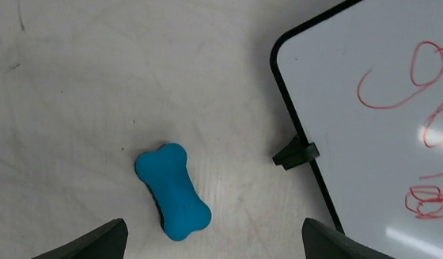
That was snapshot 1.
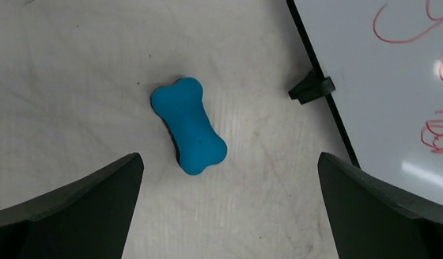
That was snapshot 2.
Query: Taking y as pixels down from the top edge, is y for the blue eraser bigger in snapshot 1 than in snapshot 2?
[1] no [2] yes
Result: [2] yes
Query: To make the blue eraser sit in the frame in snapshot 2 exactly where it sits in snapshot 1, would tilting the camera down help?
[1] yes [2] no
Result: [2] no
